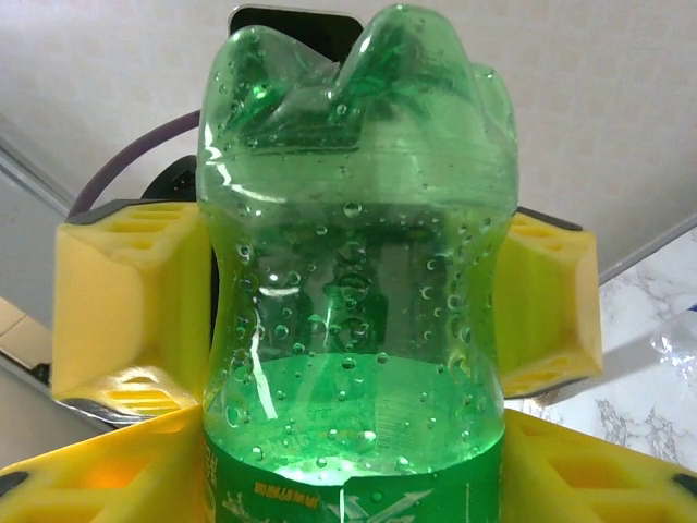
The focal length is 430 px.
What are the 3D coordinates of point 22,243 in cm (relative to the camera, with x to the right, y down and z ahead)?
(-59.4, -3.9, 77.3)

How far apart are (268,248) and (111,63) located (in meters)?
0.675

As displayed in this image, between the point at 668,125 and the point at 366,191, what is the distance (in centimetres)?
68.5

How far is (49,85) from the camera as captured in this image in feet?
2.056

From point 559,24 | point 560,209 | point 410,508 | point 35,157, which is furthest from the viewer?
point 35,157

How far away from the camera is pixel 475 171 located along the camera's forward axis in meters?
0.077

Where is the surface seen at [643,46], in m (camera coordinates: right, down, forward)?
(0.370, -0.274, 0.533)

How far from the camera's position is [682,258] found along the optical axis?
539mm

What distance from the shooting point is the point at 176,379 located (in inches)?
2.81

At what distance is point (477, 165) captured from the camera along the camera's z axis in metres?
0.078

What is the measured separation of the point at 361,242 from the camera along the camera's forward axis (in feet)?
0.238

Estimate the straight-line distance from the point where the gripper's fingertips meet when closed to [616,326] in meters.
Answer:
0.558

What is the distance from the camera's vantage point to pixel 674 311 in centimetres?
49.7

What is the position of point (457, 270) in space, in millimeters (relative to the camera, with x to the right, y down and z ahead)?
(20, 1, 76)

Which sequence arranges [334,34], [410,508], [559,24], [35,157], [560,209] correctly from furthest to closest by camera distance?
[35,157], [560,209], [559,24], [334,34], [410,508]

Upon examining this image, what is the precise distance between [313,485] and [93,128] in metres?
0.756

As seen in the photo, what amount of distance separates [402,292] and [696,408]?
19.29 inches

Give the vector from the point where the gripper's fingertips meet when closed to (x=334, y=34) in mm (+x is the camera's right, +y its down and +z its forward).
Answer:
(-5, -110, 44)

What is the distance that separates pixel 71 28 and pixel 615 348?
81.8 centimetres

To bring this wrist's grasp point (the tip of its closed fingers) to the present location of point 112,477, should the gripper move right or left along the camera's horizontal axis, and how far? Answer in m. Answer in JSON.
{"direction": "left", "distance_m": 0.040}

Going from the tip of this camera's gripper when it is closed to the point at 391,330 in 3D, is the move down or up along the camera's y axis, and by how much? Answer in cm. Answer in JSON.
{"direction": "up", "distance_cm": 2.5}

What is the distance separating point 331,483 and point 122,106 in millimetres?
716

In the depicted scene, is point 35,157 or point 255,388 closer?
point 255,388

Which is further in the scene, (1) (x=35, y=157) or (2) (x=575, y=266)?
(1) (x=35, y=157)

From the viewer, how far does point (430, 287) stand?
0.242ft

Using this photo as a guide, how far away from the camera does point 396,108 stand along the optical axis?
73 millimetres

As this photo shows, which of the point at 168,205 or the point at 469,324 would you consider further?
the point at 168,205
